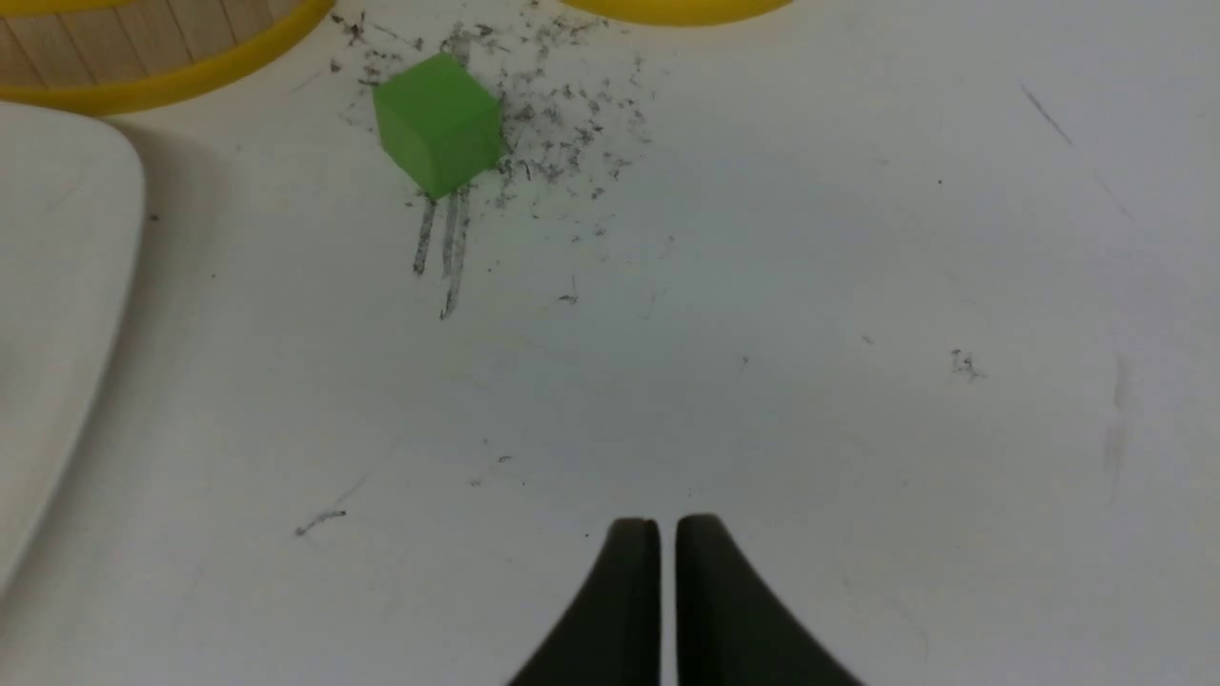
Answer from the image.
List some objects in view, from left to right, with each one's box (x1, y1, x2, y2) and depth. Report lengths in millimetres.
white plate: [0, 103, 145, 590], 309 mm
yellow round object: [0, 0, 334, 116], 345 mm
green cube: [373, 53, 503, 200], 320 mm

